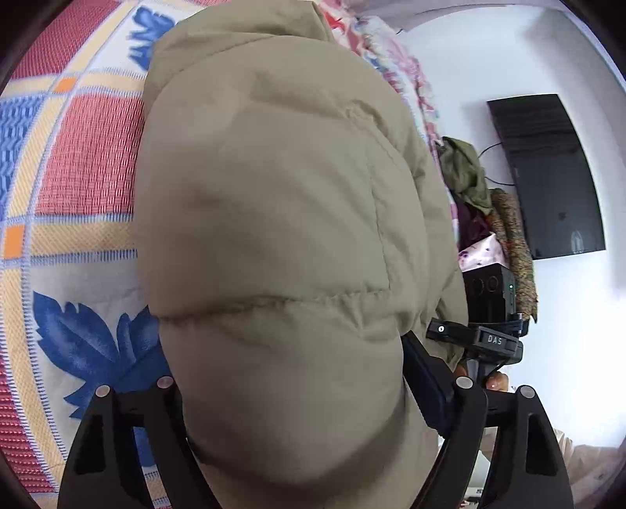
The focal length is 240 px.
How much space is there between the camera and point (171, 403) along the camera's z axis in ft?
0.210

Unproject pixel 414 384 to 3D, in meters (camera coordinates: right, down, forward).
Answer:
(0.041, 0.048, 0.088)

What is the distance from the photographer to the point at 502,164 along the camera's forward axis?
779 millimetres

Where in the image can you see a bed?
(74, 165)

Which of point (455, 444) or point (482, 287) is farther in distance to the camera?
point (482, 287)

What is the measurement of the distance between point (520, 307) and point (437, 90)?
1.030m

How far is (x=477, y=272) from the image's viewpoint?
0.259 meters

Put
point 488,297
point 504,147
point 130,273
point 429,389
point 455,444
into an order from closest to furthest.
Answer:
point 455,444 < point 429,389 < point 130,273 < point 488,297 < point 504,147

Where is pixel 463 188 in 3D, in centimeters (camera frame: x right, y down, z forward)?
(44.1, -24.0, 60.0)

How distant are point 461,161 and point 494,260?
0.303 metres

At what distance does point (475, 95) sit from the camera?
75.7 cm

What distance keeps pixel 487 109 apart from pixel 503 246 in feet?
2.488

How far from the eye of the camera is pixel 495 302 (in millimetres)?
225

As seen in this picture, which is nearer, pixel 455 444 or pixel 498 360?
pixel 455 444

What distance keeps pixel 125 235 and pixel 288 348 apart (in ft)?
0.414

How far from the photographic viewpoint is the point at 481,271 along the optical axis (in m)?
0.251

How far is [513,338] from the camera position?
0.187 meters

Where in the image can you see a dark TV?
[548, 176]

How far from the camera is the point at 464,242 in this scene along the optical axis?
59.0cm
